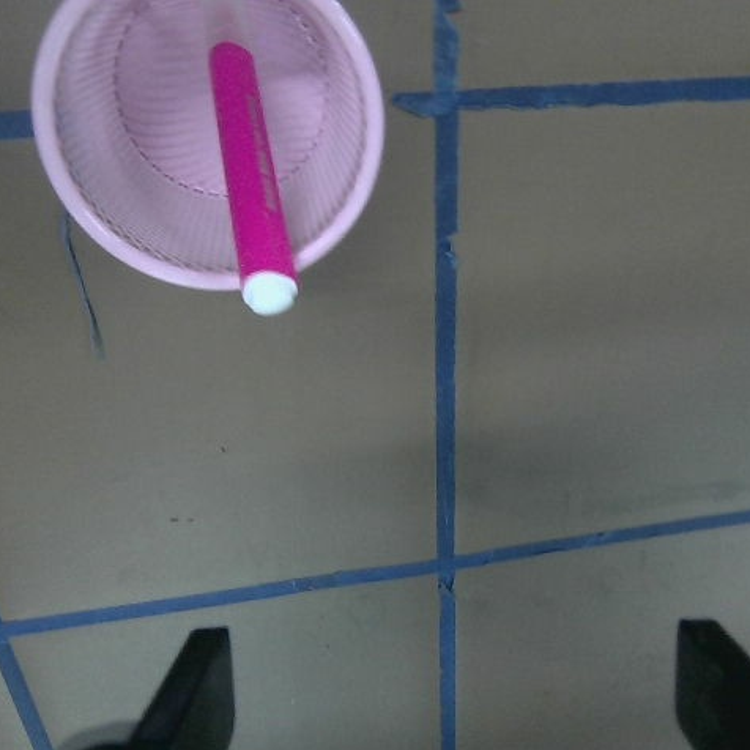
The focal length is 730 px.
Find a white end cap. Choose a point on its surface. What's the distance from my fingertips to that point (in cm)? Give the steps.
Where the fingertips would meet: pixel (450, 645), depth ≈ 16.0 cm
White end cap: pixel (268, 290), depth ≈ 19.6 cm
Forward = object depth - fingertip depth = 19.6 - 16.0 = 3.6 cm
Right of the fingertips ≈ -4.7 cm
Down from the fingertips ≈ -8.2 cm
Total distance = sqrt(forward^2 + right^2 + down^2) = sqrt(3.6^2 + (-4.7)^2 + (-8.2)^2) = 10.1 cm
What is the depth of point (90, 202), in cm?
19.9
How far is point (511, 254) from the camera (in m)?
0.328
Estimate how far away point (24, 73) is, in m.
0.261
